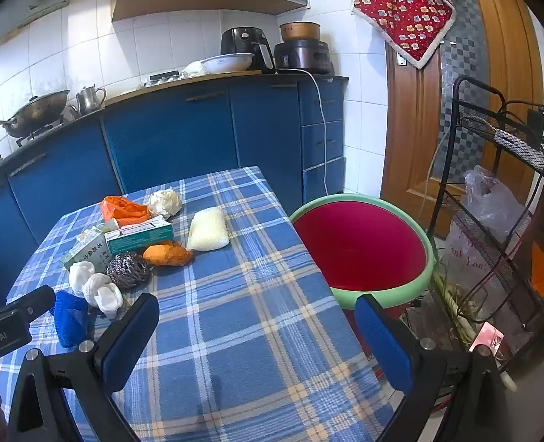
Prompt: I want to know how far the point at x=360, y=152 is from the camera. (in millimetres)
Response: 1311 millimetres

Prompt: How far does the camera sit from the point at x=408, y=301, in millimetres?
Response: 222 millimetres

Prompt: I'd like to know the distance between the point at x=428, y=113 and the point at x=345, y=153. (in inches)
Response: 24.7 inches

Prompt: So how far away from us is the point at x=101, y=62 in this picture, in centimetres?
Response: 70.3 centimetres

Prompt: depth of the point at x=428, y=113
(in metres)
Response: 0.834 metres

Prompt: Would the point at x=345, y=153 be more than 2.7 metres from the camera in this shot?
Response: no

